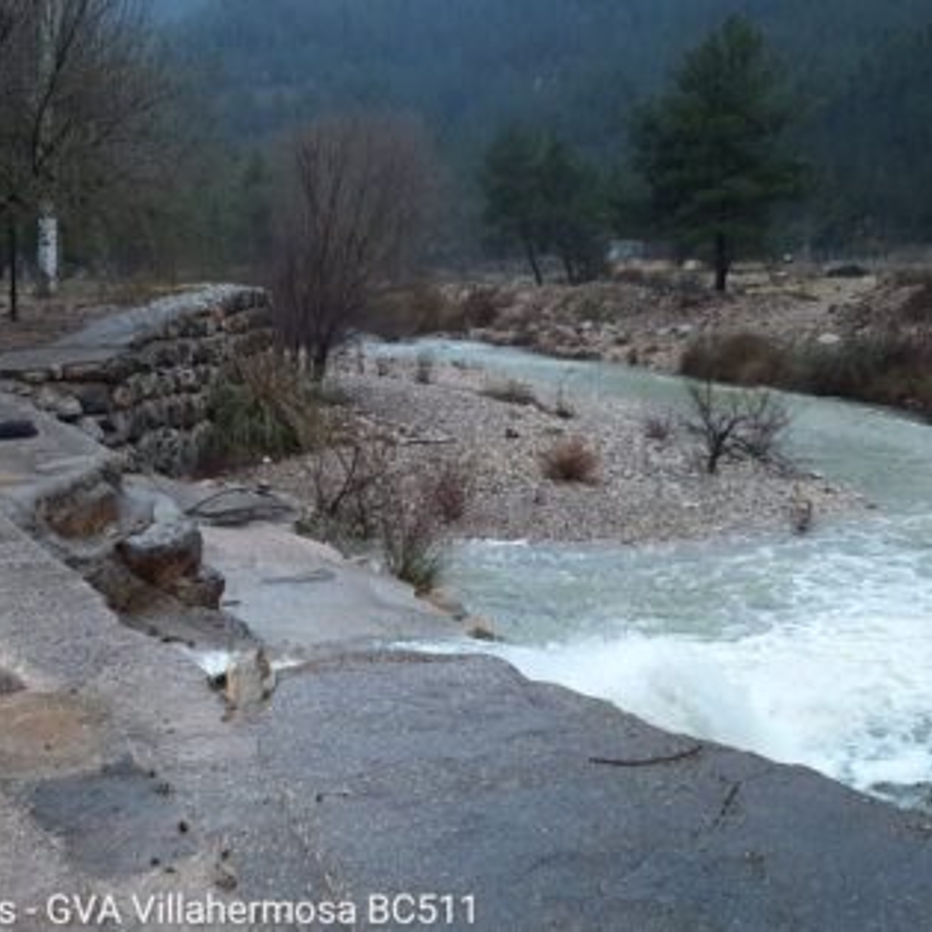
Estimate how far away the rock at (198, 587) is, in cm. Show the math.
Endpoints: (171, 588), (225, 588)
Real size ≈ 34.6 cm
Size in the image = 225 − 171 = 54 px
Focal length ≈ 1400 px
Distance from the camera = focal length × real size / size in the image = 1400 × 34.6 / 54 = 897.0 cm
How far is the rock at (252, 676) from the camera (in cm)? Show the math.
Endpoints: (248, 649), (248, 710)
Real size ≈ 25.2 cm
Size in the image = 710 − 649 = 61 px
Distance from the camera = focal length × real size / size in the image = 1400 × 25.2 / 61 = 578.4 cm
